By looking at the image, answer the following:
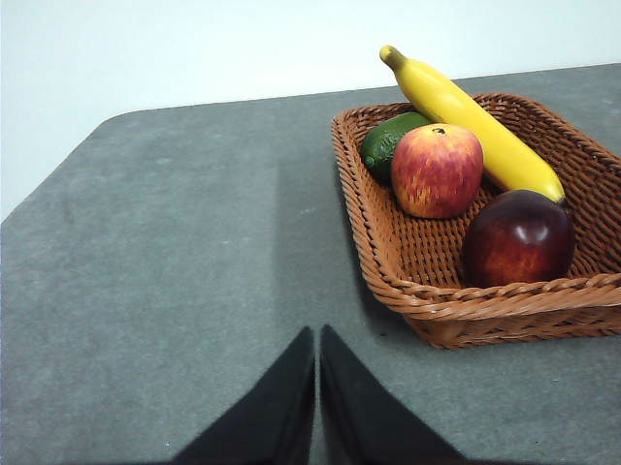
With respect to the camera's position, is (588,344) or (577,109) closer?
(588,344)

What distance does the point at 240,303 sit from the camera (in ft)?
1.003

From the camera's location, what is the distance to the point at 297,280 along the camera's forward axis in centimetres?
32.1

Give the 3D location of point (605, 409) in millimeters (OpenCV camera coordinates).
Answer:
(145, 89, 221)

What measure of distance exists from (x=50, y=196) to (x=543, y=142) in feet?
1.579

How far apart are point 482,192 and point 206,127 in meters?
0.389

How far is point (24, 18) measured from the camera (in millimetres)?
599

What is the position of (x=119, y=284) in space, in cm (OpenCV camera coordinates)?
(-14.9, 3.9, 33.3)

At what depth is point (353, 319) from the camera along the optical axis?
0.285 m

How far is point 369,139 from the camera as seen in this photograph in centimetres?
39.2

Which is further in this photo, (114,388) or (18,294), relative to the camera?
(18,294)

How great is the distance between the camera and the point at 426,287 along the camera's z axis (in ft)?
0.706

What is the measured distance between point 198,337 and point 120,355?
0.047 meters

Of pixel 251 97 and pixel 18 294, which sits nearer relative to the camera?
pixel 18 294

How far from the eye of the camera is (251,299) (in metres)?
0.308

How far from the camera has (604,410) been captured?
22.1 cm

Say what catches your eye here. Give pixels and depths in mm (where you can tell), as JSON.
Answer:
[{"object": "plum", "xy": [516, 239], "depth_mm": 245}, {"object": "basket", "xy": [388, 243]}]

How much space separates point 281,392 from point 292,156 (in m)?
0.435
